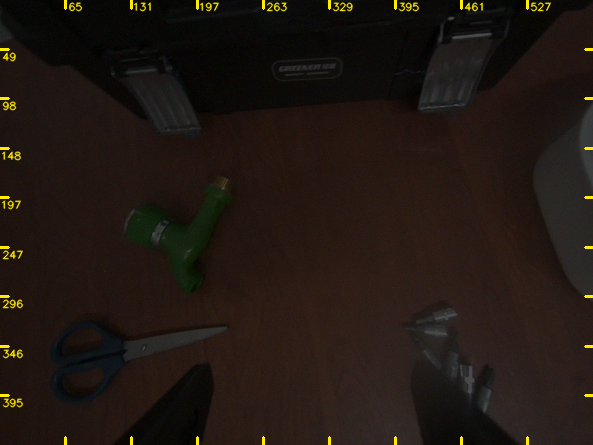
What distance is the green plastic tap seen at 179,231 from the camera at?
Seen from the camera, the green plastic tap seen at 179,231 lies at a depth of 9.4 inches.
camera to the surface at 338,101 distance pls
The depth of the surface at 338,101 is 10.5 inches.
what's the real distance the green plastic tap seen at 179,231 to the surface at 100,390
The 3D distance between the green plastic tap seen at 179,231 and the surface at 100,390 comes to 6.0 inches.
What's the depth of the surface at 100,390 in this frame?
Looking through the camera, the surface at 100,390 is about 9.3 inches away.
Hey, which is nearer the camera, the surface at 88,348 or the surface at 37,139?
Comparing how far the surface at 88,348 and the surface at 37,139 are from the camera, the nearer is the surface at 88,348.
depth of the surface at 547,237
The surface at 547,237 lies at roughly 8.3 inches from the camera.
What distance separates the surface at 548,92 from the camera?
From the viewpoint of this photo, the surface at 548,92 is 9.5 inches away.
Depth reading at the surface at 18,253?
The scene depth at the surface at 18,253 is 11.4 inches.
